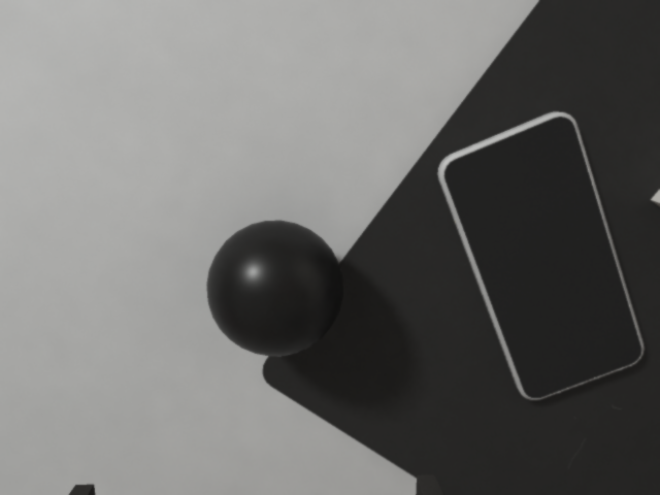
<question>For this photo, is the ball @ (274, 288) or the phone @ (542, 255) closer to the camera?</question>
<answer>The ball.</answer>
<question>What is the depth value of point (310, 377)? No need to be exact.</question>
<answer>Approx. 34 centimeters.</answer>
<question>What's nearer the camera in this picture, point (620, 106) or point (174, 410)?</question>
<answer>Point (620, 106).</answer>
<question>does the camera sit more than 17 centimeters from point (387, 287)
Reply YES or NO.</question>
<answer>YES.</answer>
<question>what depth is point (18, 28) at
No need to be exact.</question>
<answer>Approx. 29 centimeters.</answer>
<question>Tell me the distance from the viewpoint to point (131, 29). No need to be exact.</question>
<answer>Approx. 29 centimeters.</answer>
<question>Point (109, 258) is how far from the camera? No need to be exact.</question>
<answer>Approx. 32 centimeters.</answer>
